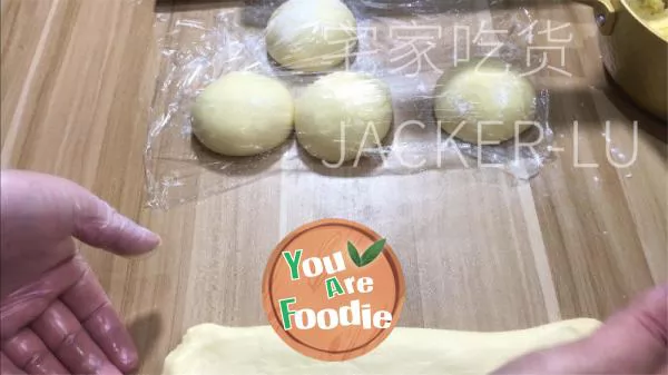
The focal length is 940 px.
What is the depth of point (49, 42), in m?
0.740
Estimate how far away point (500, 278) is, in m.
0.643
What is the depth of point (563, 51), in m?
0.746
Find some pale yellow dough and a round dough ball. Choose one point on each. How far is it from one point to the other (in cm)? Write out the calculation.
Pale yellow dough: at (484, 101), depth ≈ 68.0 cm
Round dough ball: at (243, 115), depth ≈ 67.5 cm
Difference across the image ≈ 17.4 cm
Depth difference = 68.0 - 67.5 = 0.5 cm
Straight-line distance = √(difference across the image² + depth difference²) = √(17.4² + 0.5²) = 17.4 cm
